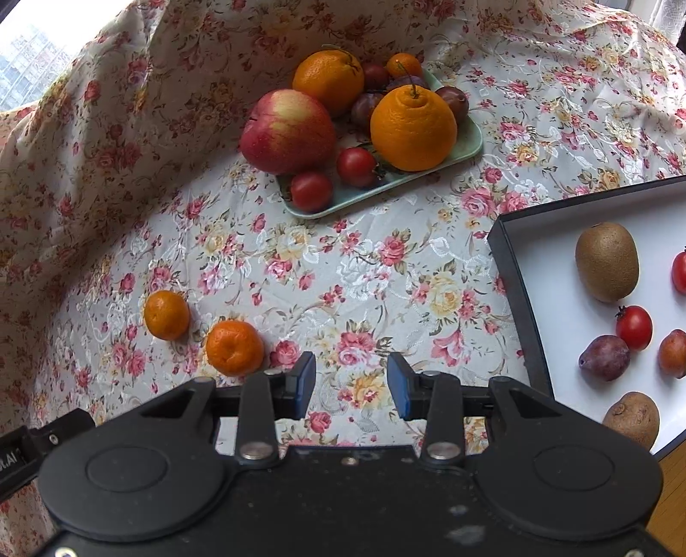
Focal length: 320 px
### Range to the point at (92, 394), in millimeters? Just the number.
256

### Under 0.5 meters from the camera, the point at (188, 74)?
yes

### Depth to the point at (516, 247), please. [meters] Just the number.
0.220

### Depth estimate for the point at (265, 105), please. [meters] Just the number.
0.212

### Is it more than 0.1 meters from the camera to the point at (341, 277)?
yes

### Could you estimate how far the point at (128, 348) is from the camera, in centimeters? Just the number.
26.1

